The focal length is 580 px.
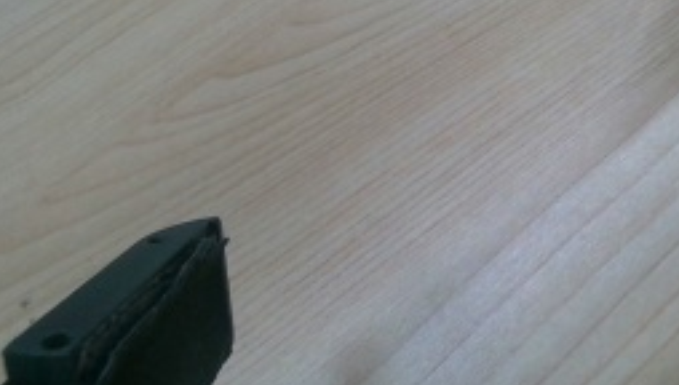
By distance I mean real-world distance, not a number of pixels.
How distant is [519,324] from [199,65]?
130mm

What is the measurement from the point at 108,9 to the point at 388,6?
0.099 metres

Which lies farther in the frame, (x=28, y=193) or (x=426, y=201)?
(x=28, y=193)

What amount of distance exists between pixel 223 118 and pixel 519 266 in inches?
3.98

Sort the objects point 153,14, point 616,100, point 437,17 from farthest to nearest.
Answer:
point 153,14 → point 437,17 → point 616,100

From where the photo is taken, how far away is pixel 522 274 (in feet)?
0.484

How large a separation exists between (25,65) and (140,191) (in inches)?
2.75

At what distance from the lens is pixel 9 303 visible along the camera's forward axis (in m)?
0.177

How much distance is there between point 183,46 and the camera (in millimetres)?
203

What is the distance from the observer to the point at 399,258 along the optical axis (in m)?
0.157

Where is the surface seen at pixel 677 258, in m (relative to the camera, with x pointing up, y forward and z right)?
(-0.017, 0.140, 0.088)

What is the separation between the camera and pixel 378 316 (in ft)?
0.498

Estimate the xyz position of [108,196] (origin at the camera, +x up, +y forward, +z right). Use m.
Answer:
(-0.001, 0.185, -0.068)

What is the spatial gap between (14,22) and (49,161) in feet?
0.204

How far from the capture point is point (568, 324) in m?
0.140

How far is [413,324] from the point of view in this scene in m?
0.149

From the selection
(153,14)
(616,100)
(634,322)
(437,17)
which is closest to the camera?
(634,322)

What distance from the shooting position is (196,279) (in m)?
0.085

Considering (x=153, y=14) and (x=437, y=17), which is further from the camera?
(x=153, y=14)

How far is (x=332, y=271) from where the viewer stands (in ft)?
0.524

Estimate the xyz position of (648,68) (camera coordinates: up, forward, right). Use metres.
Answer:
(0.037, 0.163, 0.092)

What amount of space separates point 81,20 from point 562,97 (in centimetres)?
16.6

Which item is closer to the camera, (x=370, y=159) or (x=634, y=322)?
(x=634, y=322)
